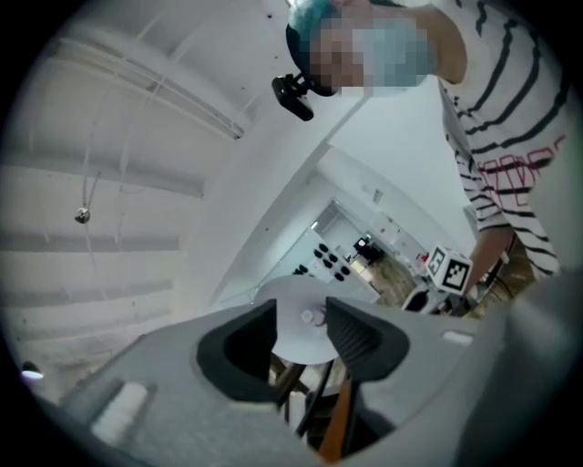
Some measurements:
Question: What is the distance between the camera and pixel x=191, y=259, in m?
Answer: around 2.661 m

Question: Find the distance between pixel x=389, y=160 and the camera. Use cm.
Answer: around 118.7 cm

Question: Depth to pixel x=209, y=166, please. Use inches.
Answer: around 90.4 in

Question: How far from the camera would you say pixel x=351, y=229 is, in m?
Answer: around 4.158 m

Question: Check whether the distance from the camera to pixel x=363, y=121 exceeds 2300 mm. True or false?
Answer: false

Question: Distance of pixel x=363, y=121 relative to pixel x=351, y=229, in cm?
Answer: around 325.4 cm

